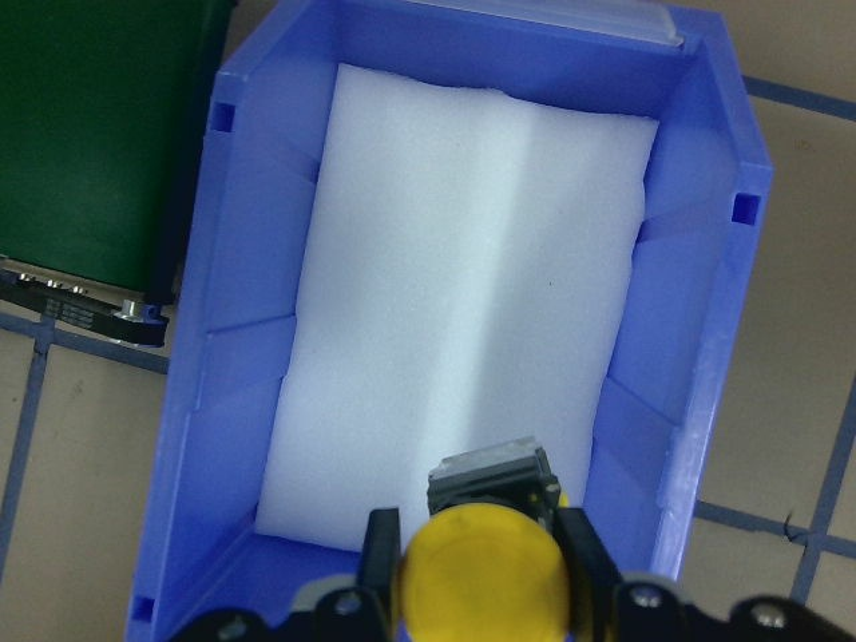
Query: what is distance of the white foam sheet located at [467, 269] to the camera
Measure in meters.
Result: Estimated at 0.313 m.
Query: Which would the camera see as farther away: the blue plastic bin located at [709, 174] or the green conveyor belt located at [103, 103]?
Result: The green conveyor belt, it's more distant.
